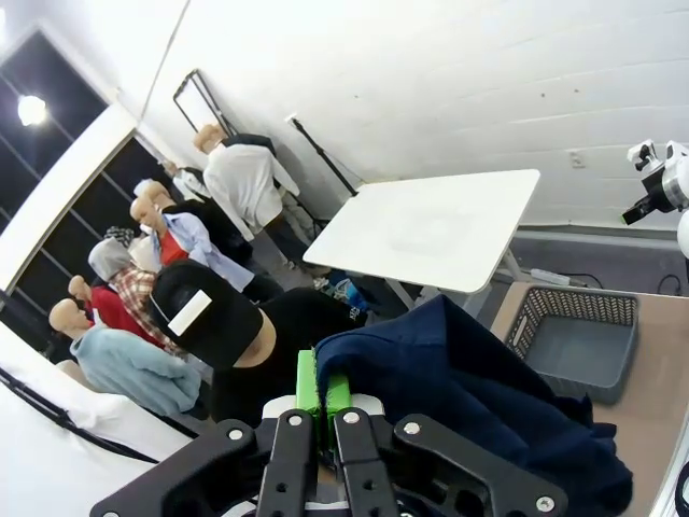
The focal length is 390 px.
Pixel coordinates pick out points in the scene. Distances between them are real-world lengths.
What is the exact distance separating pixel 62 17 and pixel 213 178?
13.440ft

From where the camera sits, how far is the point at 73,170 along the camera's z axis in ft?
16.17

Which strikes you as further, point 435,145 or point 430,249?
point 435,145

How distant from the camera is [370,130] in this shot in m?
2.56

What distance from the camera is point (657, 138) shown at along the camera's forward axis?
49.01 inches

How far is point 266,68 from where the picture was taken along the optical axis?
8.566 feet

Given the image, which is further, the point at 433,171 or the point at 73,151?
the point at 73,151

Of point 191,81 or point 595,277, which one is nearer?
point 595,277

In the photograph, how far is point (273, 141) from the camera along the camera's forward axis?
3542 millimetres

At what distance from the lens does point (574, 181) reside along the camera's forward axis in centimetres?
180.1

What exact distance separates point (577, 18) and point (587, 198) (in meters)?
1.03

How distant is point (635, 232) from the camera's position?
1.73 m

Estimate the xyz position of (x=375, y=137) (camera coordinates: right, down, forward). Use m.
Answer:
(0.213, -0.852, 2.604)

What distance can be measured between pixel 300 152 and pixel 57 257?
175.62 inches

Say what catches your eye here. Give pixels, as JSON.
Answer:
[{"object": "navy garment", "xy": [474, 377]}]

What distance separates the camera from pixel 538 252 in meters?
2.23

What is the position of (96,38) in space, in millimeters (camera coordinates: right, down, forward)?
(-3212, -2882, 3716)

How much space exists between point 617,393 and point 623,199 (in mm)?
1471
